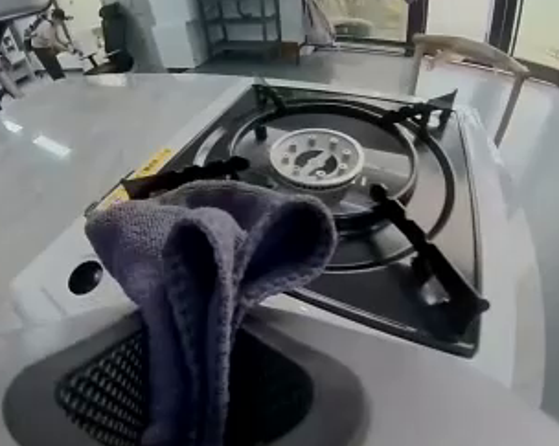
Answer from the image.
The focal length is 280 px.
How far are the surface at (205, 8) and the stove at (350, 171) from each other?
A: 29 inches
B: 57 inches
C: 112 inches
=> C
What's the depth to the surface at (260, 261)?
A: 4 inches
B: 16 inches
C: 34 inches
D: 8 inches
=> A
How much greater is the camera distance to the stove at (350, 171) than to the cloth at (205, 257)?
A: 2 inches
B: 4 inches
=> B
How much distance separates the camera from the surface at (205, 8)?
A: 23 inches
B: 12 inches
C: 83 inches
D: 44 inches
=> C
